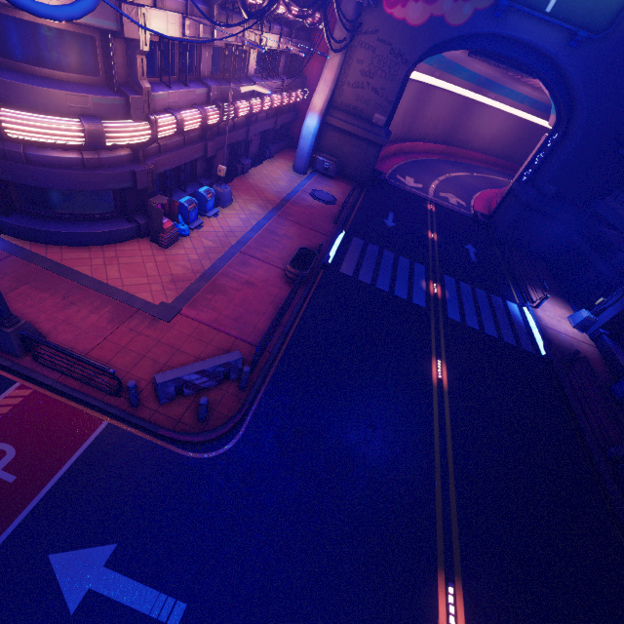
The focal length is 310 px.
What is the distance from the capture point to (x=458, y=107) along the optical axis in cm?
4522

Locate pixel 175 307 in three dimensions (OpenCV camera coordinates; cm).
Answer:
(-503, -16, 1146)

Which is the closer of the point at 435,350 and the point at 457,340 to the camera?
the point at 435,350

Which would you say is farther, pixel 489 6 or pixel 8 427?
pixel 489 6

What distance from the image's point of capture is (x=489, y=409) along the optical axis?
41.7 ft

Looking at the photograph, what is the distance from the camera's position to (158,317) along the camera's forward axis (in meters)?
10.9

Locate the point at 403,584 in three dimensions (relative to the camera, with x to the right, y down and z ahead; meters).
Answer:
(2.23, 6.66, 7.62)

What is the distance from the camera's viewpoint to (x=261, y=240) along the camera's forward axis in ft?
53.9

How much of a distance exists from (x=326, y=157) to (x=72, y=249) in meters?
20.0

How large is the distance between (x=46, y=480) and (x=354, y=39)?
29.1 metres

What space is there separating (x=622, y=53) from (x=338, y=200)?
19133 mm

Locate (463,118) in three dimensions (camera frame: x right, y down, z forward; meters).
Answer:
(22.98, -29.33, 47.28)

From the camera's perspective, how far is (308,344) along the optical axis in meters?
12.4

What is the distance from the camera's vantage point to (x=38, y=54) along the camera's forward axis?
885 centimetres

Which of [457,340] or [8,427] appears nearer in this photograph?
[8,427]

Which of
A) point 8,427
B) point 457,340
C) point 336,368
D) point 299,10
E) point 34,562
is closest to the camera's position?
point 34,562

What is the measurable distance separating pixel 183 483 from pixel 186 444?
0.98 m

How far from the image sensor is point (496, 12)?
19.3 metres

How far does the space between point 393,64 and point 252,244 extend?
18098mm

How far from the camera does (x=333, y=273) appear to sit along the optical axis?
54.2 ft

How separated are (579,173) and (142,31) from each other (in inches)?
1128

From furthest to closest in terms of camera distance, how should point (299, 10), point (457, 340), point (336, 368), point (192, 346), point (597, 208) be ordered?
1. point (597, 208)
2. point (299, 10)
3. point (457, 340)
4. point (336, 368)
5. point (192, 346)

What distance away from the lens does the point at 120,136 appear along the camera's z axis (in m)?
10.4
